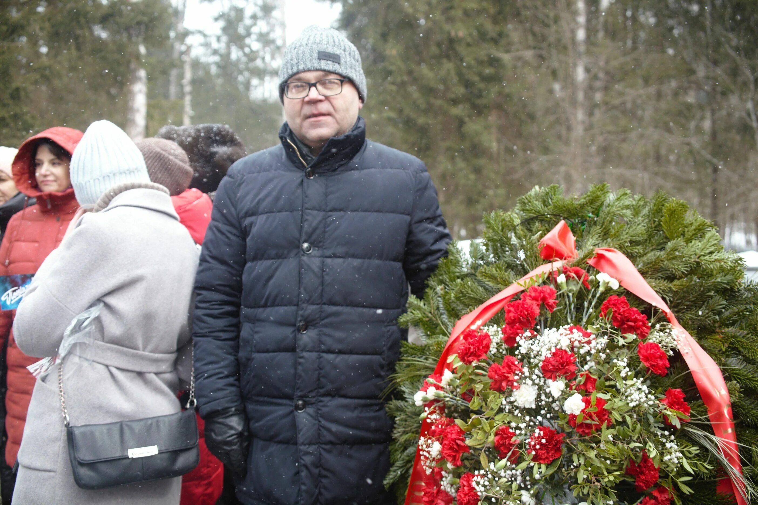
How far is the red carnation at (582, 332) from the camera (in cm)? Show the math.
Edge pixels: (568, 327), (590, 340)
Physical size ≈ 7.1 cm
Size in the image = √((590 − 568)² + (340 − 327)²) = 26 px
Focal length ≈ 600 px
Depth = focal length × physical size / size in the image = 600 × 7.1 / 26 = 163.8 cm
